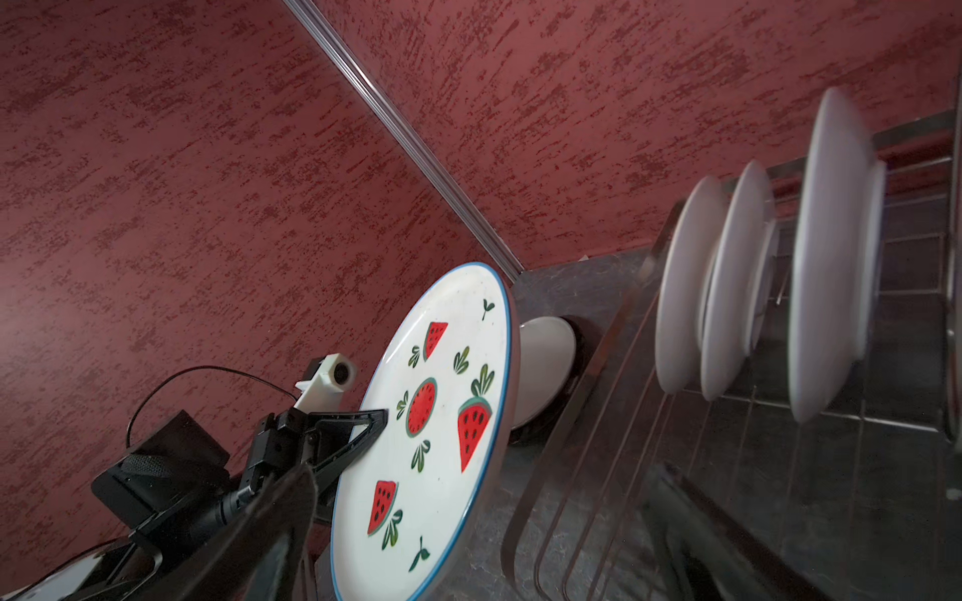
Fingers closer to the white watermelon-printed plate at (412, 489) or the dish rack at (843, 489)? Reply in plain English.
The nearer one: the white watermelon-printed plate.

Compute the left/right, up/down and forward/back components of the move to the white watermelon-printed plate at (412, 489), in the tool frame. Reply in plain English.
It's 3.9 centimetres left, 10.2 centimetres down and 7.1 centimetres forward.

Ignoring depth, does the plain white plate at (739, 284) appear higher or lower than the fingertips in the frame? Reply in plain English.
In the frame, the plain white plate at (739, 284) appears higher than the fingertips.

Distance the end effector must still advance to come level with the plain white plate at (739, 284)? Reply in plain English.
Approx. 13.5 centimetres.

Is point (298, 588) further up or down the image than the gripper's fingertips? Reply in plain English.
Point (298, 588) is further down in the image.

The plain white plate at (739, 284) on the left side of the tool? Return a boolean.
false

